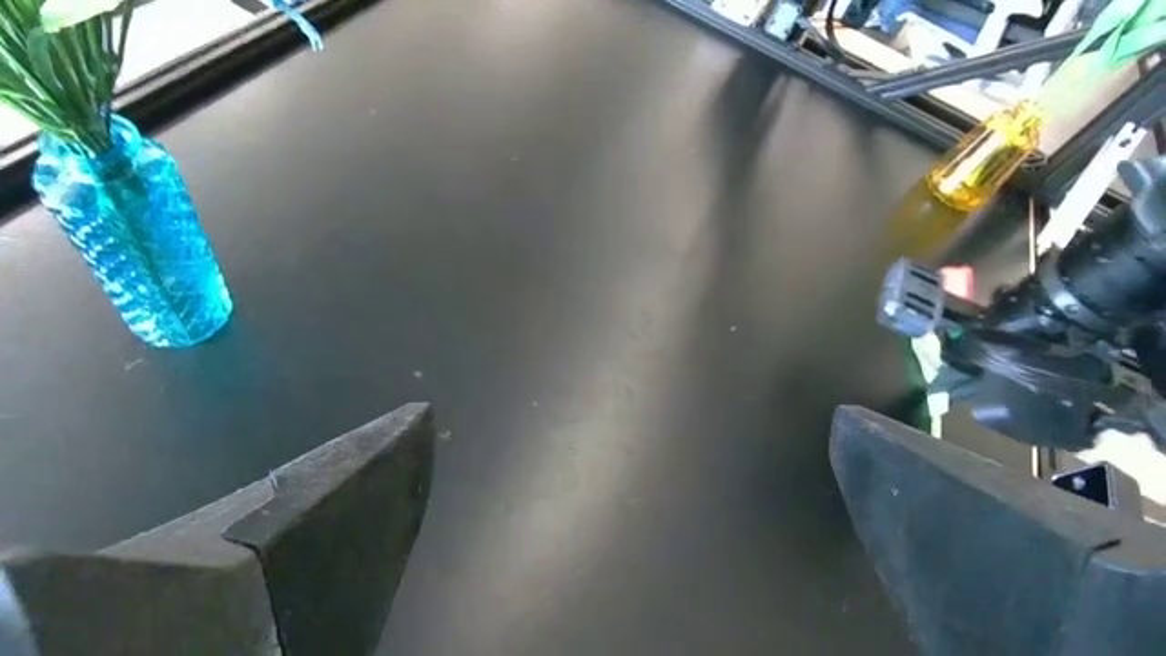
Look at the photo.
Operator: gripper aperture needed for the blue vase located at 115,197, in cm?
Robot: 5.6
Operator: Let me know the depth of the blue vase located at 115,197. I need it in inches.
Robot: 10.3
